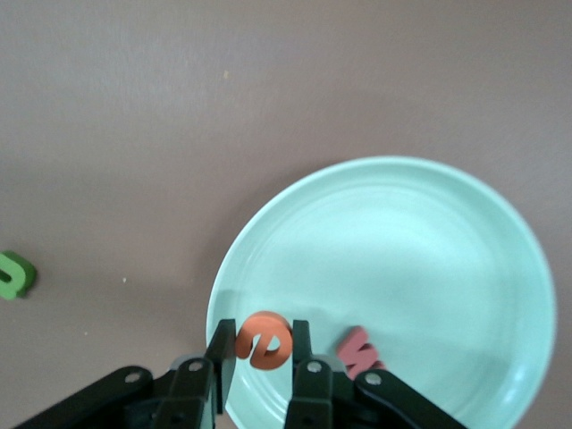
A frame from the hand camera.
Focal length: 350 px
Estimate the real-world distance between the green plate located at [429, 232] and the spot at [125, 94]. [m] Format: JSON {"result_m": 0.198}
Could you estimate how far the spot at [441, 305] is from the camera (m)? Format: JSON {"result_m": 0.215}
Checking: how far is the spot at [350, 38] from the spot at [13, 270] (m)? Format: JSON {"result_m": 0.242}
Tell me if the green plate located at [429, 232] is beyond 0.3 m from the camera. Format: JSON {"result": false}
Would the spot at [357, 53] be more than 0.15 m from the camera in this shot? Format: JSON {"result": true}
What's the z-distance of the spot at [481, 100] from the camera (m)? Format: JSON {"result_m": 0.206}
Could you estimate how far the spot at [125, 94] is from the camera (m)? Format: JSON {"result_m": 0.201}
Along the viewing direction, how far away is the spot at [320, 315] (m)? Format: JSON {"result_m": 0.214}
